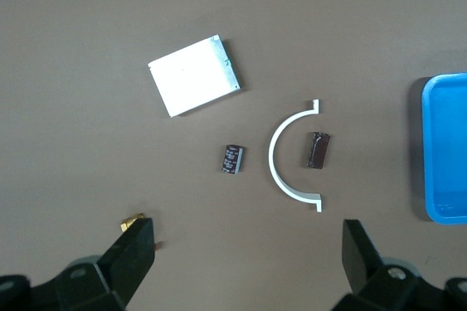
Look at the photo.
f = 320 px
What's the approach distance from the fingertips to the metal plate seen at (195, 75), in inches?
15.2 inches

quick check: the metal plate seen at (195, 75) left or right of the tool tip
left

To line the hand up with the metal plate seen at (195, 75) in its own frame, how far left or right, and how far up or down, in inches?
left: 4.4 inches, up: 3.8 inches

